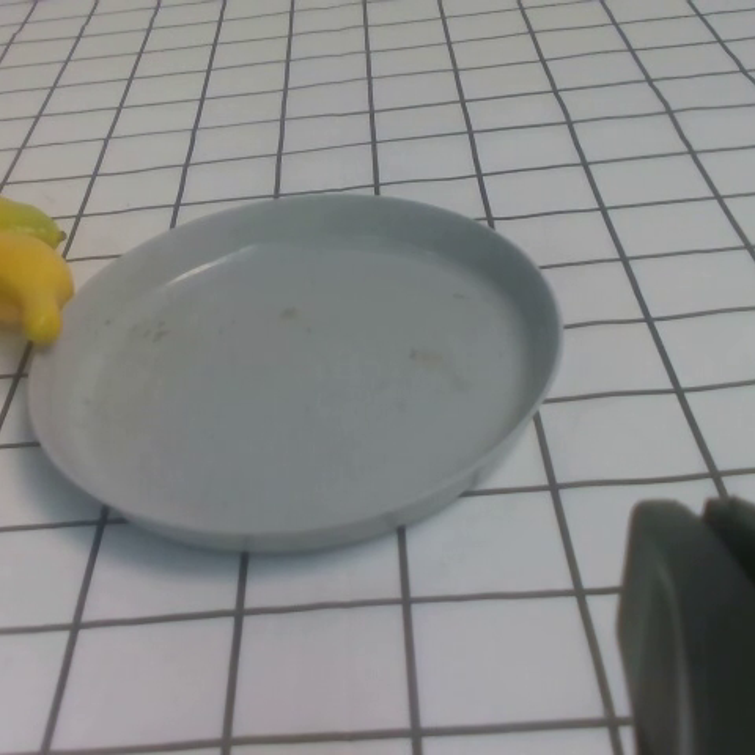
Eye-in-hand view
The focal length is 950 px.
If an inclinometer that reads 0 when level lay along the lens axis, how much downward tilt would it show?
40 degrees
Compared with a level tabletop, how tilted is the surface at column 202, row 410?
1 degree
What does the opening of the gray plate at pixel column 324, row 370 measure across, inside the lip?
0.18 metres
